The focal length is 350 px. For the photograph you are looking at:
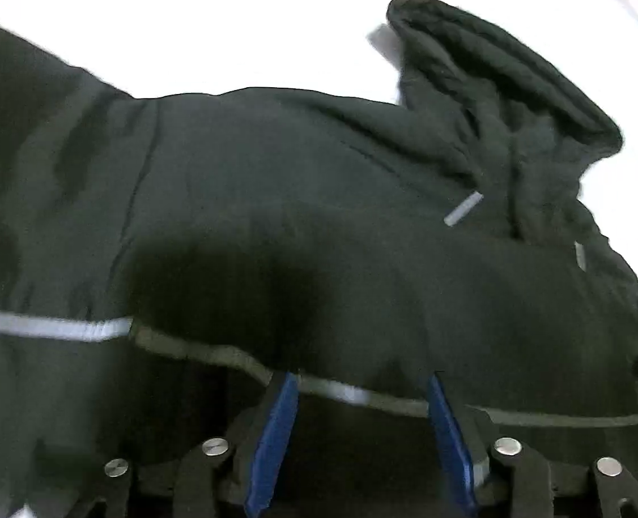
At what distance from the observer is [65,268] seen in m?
0.124

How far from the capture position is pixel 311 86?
0.242m

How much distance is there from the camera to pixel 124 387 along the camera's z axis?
0.389 feet

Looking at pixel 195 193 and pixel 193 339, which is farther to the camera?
pixel 195 193

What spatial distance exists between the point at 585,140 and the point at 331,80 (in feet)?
0.868

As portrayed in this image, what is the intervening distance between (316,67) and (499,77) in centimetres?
16.9

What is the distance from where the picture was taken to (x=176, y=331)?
0.136 meters

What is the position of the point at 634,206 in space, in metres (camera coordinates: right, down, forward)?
(0.452, -0.091, 0.353)

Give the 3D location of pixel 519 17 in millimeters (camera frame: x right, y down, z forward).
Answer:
(335, -449, 441)

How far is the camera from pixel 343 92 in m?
0.250

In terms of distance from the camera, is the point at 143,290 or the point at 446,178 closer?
the point at 143,290

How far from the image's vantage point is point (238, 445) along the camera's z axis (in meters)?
0.075

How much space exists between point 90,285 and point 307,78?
0.207 meters

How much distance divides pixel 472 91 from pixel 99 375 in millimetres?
321

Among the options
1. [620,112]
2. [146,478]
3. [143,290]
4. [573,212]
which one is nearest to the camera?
[146,478]

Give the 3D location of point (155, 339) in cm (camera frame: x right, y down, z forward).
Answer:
(-6.9, 3.2, 13.2)

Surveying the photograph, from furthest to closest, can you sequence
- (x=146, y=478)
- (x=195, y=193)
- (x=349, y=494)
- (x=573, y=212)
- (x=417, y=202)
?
1. (x=573, y=212)
2. (x=417, y=202)
3. (x=195, y=193)
4. (x=349, y=494)
5. (x=146, y=478)

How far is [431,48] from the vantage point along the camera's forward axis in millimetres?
251

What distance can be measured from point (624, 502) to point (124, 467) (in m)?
0.116

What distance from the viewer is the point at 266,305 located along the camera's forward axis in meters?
0.149

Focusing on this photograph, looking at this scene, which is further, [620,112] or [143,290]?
[620,112]

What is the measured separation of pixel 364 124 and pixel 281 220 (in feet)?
0.302

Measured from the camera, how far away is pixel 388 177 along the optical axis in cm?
20.6
